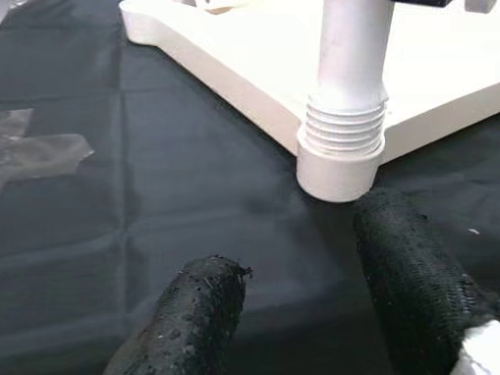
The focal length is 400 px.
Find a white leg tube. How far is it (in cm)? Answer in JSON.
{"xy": [341, 132], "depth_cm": 20.4}
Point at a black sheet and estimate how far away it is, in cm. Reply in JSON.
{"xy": [182, 183], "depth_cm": 25.0}
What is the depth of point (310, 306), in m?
0.190
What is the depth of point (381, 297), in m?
0.080
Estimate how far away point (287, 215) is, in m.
0.230
